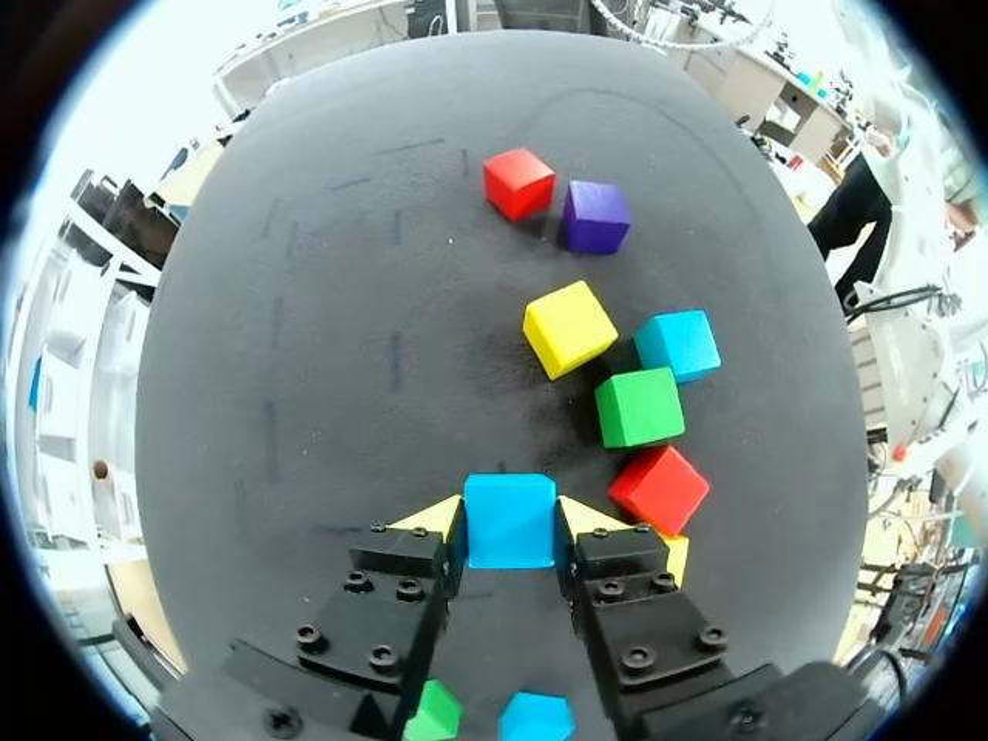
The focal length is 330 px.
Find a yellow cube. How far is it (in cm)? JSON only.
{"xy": [567, 328], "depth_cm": 13.5}
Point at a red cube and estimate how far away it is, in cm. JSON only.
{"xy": [519, 181], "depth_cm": 15.7}
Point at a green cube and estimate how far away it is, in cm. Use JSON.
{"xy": [639, 409], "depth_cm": 12.8}
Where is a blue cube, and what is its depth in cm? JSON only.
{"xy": [673, 340], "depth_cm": 13.5}
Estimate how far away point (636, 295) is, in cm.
17.4
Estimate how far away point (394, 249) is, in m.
0.18
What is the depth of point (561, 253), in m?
0.18
